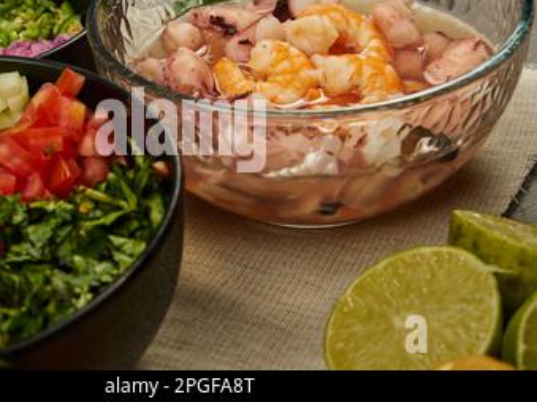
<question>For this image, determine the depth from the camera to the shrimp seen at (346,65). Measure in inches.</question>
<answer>20.7 inches.</answer>
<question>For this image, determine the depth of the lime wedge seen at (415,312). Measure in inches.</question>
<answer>18.3 inches.</answer>
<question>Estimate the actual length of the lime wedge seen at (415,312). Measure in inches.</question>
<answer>2.0 inches.</answer>
